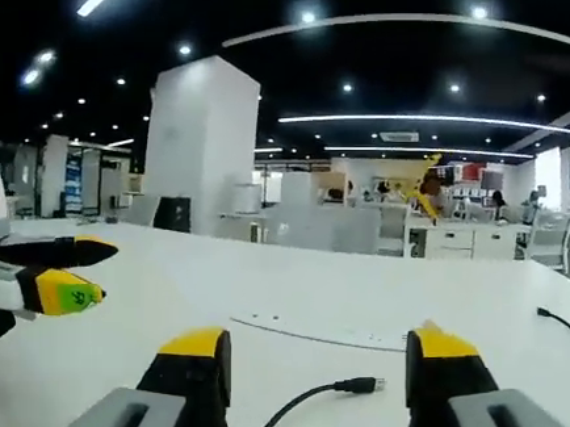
<question>Compare the depth of the thin flush panel near column 313, row 331 and the white desk near column 286, row 284; which is closer to the camera? Return JSON.</question>
<answer>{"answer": "thin flush panel"}</answer>
<question>Next, the distance between the thin flush panel near column 313, row 331 and point column 485, row 246. Answer in metres. Return JSON.</question>
<answer>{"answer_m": 2.08}</answer>
<question>Distance of point column 244, row 117 from the lens? Answer in metres. Return JSON.</question>
<answer>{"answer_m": 3.31}</answer>
<question>Point column 146, row 32 vs point column 399, row 363, which is nearer the lens? Return JSON.</question>
<answer>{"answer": "point column 399, row 363"}</answer>
<question>Quick sanity check: point column 485, row 246 more than 1 m out from the camera? Return JSON.</question>
<answer>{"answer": true}</answer>
<question>Of point column 131, row 294 and point column 285, row 36, which sits deeper in the scene? Return JSON.</question>
<answer>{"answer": "point column 285, row 36"}</answer>
<question>i need the depth for point column 183, row 66
Answer in metres. Return JSON.</question>
<answer>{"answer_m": 2.85}</answer>
